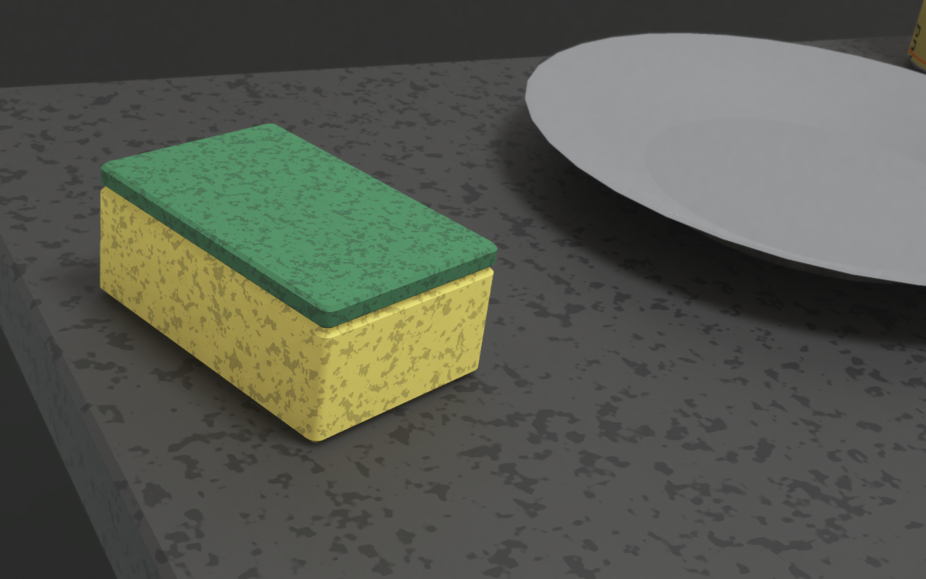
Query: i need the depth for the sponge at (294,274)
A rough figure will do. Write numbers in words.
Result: Thirty-two centimetres.
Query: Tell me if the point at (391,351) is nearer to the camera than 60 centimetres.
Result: Yes.
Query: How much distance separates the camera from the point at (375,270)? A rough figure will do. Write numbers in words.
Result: Thirty-three centimetres.
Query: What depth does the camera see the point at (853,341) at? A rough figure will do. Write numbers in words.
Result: Forty-one centimetres.
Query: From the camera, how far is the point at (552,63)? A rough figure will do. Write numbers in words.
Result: Fifty-three centimetres.
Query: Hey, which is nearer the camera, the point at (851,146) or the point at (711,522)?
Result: The point at (711,522).
